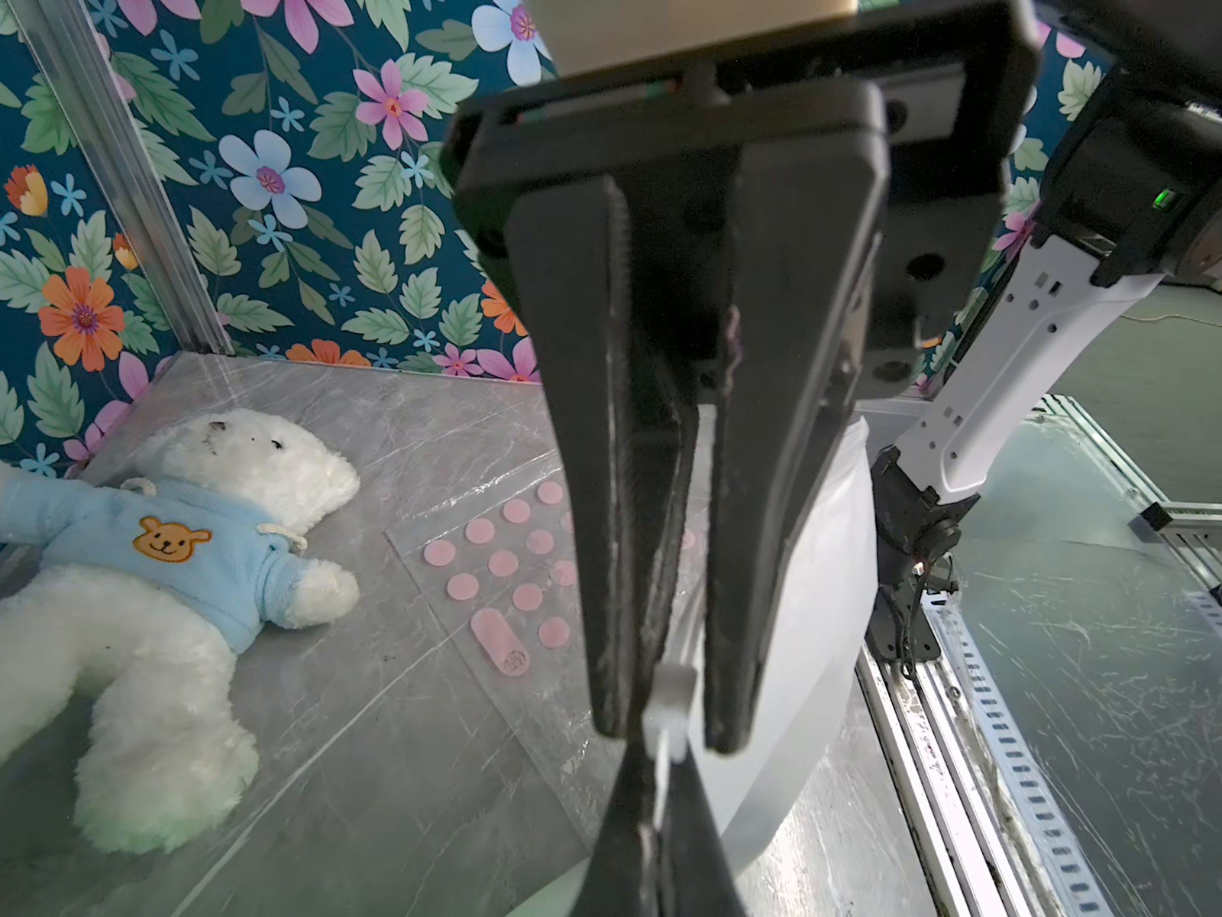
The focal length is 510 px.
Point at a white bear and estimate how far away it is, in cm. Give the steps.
Pixel: (134, 616)
Endpoints: (159, 434), (159, 847)
Size in pixels = 847 - 434 = 413 px
Physical size ≈ 28.2 cm
Distance = focal length * physical size / size in pixels = 510 * 28.2 / 413 = 34.8 cm
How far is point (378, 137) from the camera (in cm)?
51.0
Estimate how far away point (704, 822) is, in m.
0.069
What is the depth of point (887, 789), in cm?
41.4
